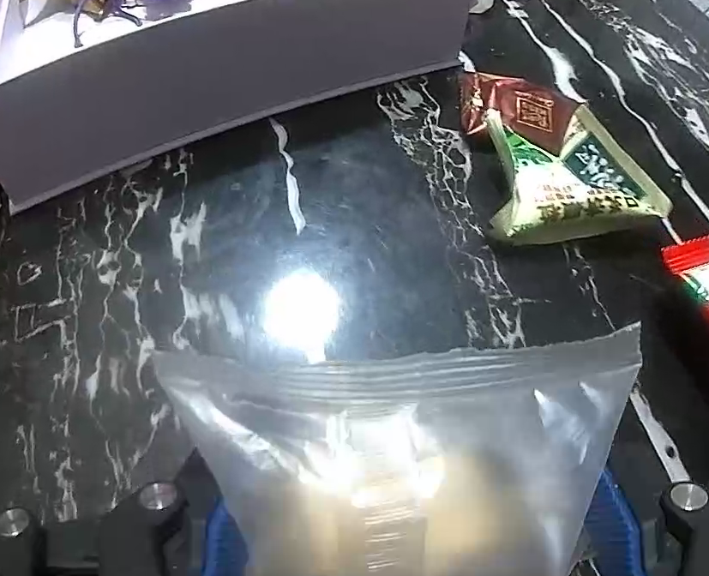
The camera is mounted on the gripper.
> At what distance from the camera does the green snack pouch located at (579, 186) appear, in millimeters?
~180 mm.
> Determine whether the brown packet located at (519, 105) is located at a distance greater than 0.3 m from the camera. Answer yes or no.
No.
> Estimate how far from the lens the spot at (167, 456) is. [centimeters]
~14.3 cm.
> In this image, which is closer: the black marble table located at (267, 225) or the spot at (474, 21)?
The black marble table located at (267, 225).
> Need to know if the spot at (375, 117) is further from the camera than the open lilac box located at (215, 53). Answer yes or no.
Yes.
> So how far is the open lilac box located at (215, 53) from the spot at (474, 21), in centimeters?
~16.4 cm.
